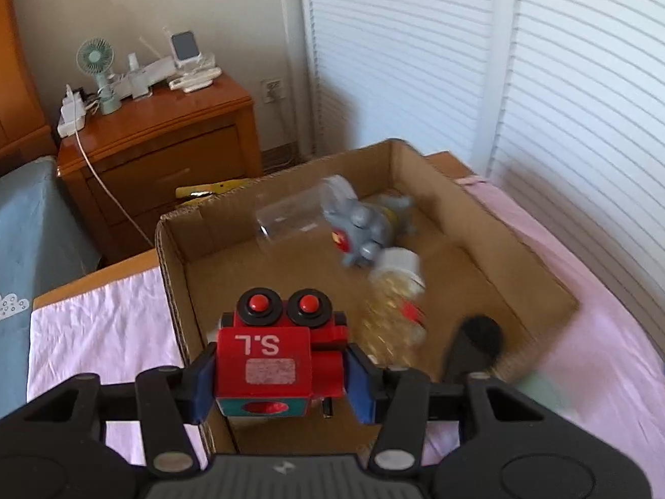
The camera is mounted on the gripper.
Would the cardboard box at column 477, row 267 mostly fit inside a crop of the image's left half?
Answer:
no
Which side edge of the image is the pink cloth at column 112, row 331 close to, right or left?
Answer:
left
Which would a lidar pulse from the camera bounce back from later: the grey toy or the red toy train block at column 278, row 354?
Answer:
the grey toy
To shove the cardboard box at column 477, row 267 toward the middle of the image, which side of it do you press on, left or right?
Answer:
right
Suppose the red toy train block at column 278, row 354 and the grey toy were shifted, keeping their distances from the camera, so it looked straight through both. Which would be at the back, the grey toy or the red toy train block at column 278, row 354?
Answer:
the grey toy
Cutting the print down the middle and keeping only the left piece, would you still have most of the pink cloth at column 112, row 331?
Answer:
yes
